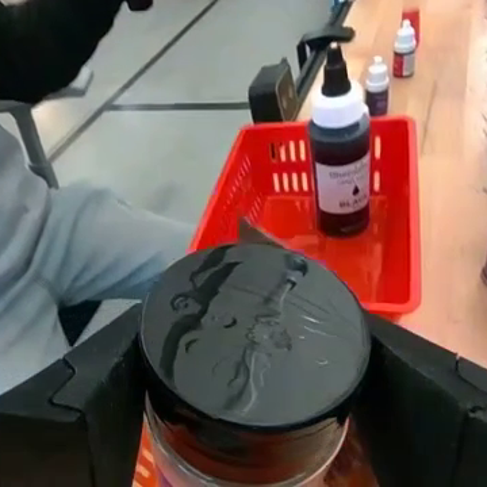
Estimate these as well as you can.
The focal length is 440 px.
Let's figure out how wide the black-capped bottle at [341, 150] is. Use millimetres. A rough figure will do.
33 mm.
How much distance separates the camera from the black-capped bottle at [341, 150] in millimetres? A rough figure will do.
245 mm.
From where this photo was taken, how far away is the black lid at [253, 344] in millimetres? A rough figure will do.
80 mm.
